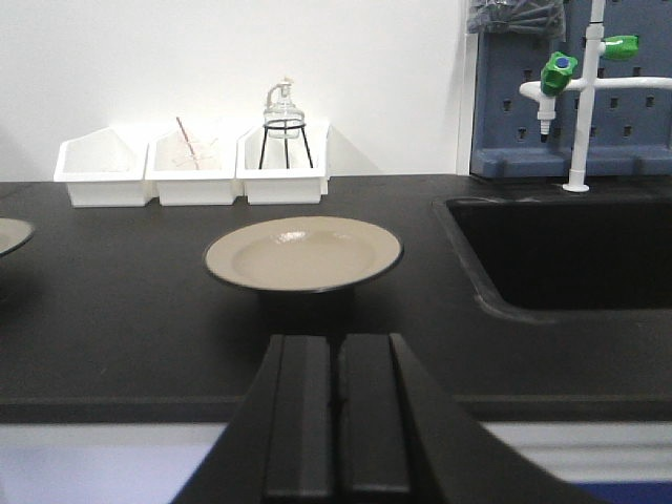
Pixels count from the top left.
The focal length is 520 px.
### Which of the spot at column 568, row 251 and the spot at column 126, row 425 is the camera farther from?
spot at column 568, row 251

### In three-dimensional space, how far apart are the spot at column 252, row 187 and the spot at column 568, row 251? (Unit: centimetres) Leave out the unit.
56.9

### Report the depth value at the spot at column 16, row 329. (Unit: centimetres) Leave out the unit.
53.5

